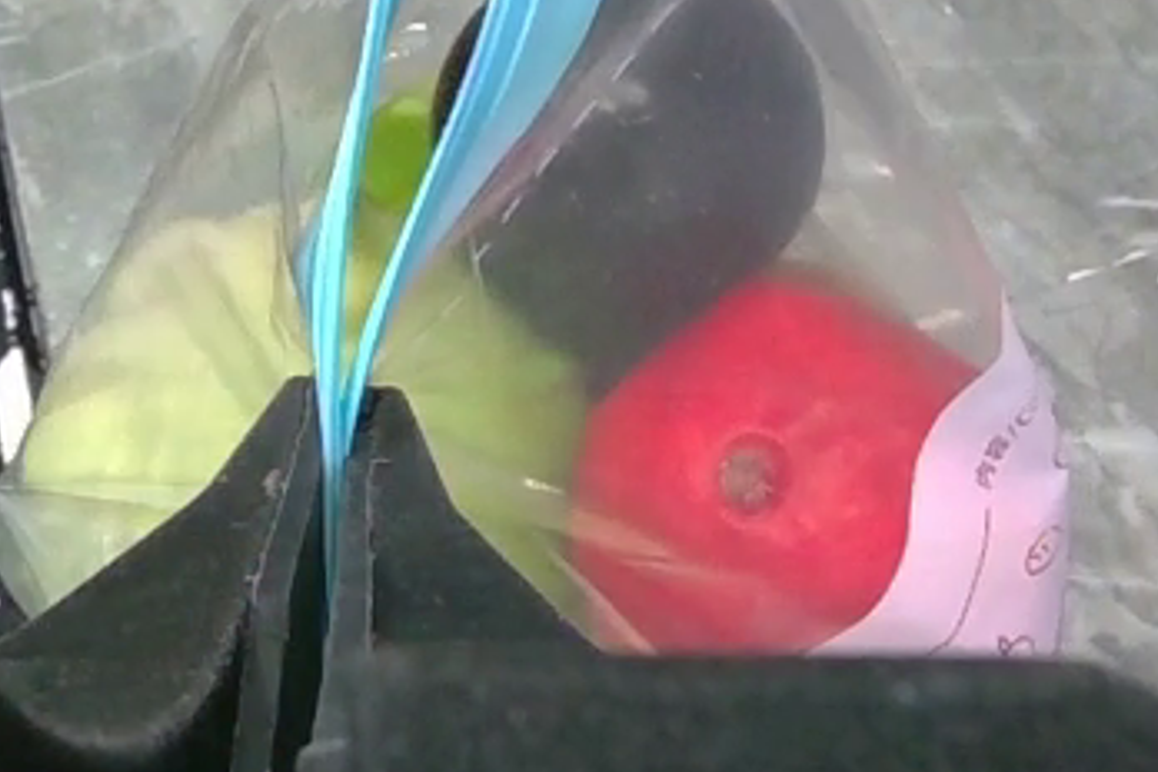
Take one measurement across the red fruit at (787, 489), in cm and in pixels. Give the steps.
True span ≈ 4.6 cm
Edge pixels: (592, 416), (907, 534)
Span in pixels = √((907 − 592)² + (534 − 416)²) = 336 px
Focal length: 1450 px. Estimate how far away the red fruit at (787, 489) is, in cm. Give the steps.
Depth = focal length × true span ÷ span in pixels = 1450 × 4.6 ÷ 336 = 19.9 cm
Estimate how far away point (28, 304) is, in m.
0.379
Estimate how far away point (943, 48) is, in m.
0.336
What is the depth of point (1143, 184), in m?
0.315
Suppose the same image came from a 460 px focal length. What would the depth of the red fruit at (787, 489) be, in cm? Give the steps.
Depth = focal length × true span ÷ span in pixels = 460 × 4.6 ÷ 336 = 6.3 cm
